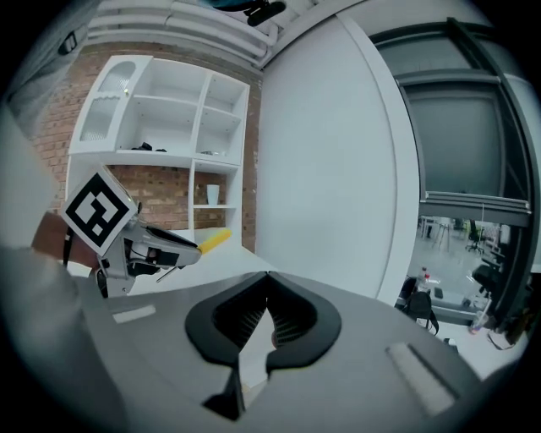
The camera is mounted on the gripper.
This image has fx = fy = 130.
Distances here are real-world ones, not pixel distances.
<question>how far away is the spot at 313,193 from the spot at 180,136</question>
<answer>96.4 centimetres</answer>
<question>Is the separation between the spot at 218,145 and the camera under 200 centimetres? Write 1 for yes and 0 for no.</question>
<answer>1</answer>
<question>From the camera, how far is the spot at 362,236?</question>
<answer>53.7 centimetres</answer>
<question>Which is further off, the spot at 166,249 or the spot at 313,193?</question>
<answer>the spot at 313,193</answer>
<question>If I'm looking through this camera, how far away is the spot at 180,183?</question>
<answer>80.4 centimetres</answer>
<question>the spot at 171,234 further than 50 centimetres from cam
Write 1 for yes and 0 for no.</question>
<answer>0</answer>
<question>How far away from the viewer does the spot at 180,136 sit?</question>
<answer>68.7 centimetres</answer>
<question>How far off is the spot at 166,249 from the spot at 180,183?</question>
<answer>88.6 centimetres</answer>
